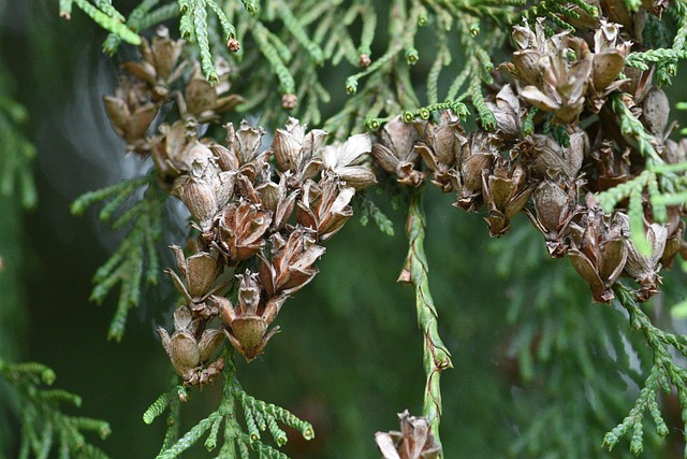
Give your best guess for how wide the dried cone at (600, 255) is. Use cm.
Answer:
0.9 cm
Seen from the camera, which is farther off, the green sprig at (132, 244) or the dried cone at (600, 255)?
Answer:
The green sprig
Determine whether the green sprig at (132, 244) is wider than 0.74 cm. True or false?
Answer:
True
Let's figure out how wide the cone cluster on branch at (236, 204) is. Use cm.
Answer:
3.4 cm
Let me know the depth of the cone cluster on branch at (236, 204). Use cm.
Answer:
16.9 cm
